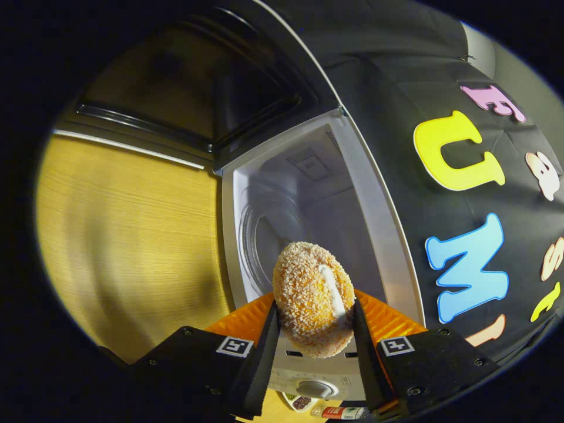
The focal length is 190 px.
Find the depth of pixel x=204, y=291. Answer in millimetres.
212

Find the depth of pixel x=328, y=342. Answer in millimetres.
89

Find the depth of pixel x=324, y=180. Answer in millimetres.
388

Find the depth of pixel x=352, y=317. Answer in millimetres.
98

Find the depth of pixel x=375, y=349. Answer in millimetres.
55

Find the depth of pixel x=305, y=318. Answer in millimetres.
96

